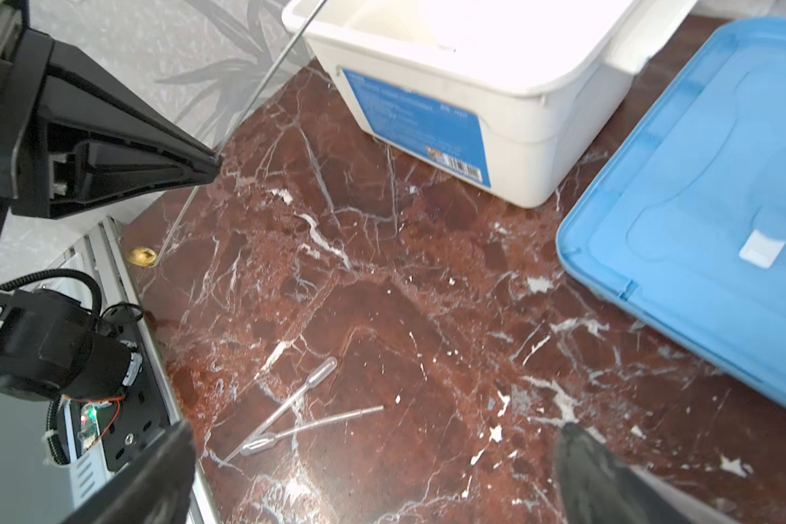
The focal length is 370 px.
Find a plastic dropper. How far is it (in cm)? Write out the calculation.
Location: (261, 441)
Endpoints: (239, 450), (358, 409)
Size in pixels = √((358 - 239)² + (450 - 409)²) = 126 px
Physical size ≈ 12.3 cm
Depth = focal length · physical size / size in pixels = 370 · 12.3 / 126 = 36.1 cm
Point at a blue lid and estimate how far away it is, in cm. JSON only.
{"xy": [738, 225], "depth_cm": 29.6}
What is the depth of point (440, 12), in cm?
52.2
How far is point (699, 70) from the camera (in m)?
0.377
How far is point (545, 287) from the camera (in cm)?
33.1
